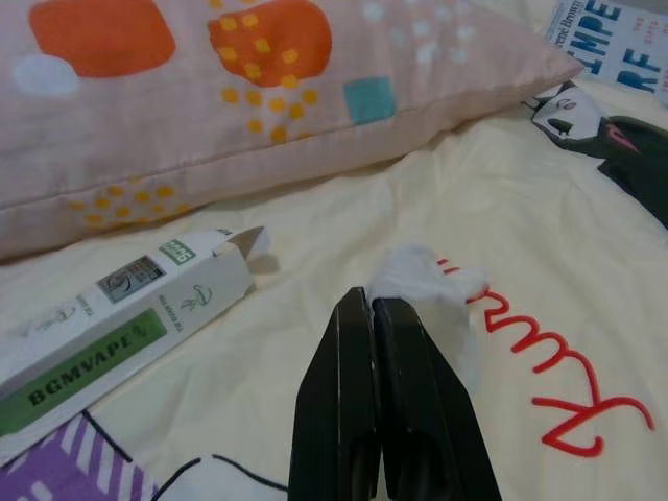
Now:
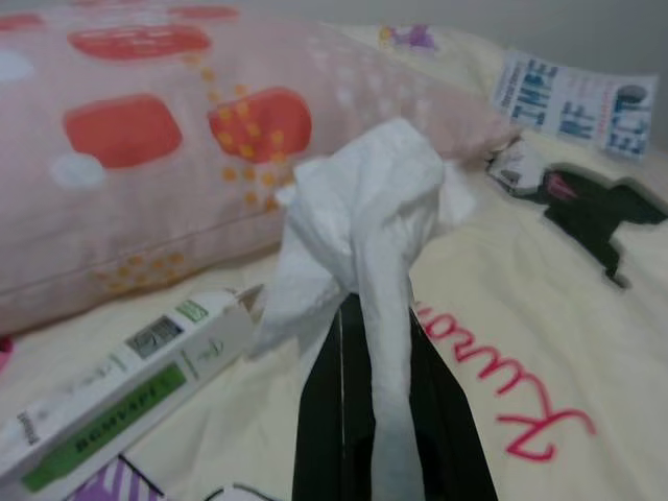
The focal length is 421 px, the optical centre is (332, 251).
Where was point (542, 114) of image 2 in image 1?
[598, 62]
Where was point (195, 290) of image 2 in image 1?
[186, 230]
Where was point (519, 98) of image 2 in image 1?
[572, 43]
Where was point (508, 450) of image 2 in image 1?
[545, 440]
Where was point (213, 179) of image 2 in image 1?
[211, 100]
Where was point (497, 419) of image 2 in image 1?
[532, 401]
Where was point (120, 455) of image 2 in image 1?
[84, 412]
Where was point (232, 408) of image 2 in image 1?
[218, 367]
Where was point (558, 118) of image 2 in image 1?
[618, 67]
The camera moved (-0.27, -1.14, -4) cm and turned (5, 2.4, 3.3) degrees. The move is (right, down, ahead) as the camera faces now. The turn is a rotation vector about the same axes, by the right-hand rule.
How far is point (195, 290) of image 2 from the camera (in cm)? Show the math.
Same point in image 1: (186, 230)
Lens distortion: small
Corrected for the turn = (186, 230) rotated by (-5, -2.4, -3.3) degrees = (166, 276)
Disparity in x = 166 - 195 = -29 px
Pixels from centre = 166 - 332 = -166 px
Depth = (focal length * move right - pixels from centre * move ahead) / disparity = (421 * (-0.27) - (-166) * (-4)) / (-29) = (-113.67 - 664) / (-29) = -777.67 / (-29) = 26.8 cm
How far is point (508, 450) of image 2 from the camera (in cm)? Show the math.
Same point in image 1: (545, 440)
Lens distortion: small
Corrected for the turn = (545, 440) rotated by (-5, -2.4, -3.3) degrees = (544, 469)
Disparity in x = 544 - 508 = 36 px
Pixels from centre = 544 - 332 = 212 px
Depth = (focal length * move right - pixels from centre * move ahead) / disparity = (421 * (-0.27) - 212 * (-4)) / 36 = (-113.67 - (-848)) / 36 = 734.33 / 36 = 20.4 cm
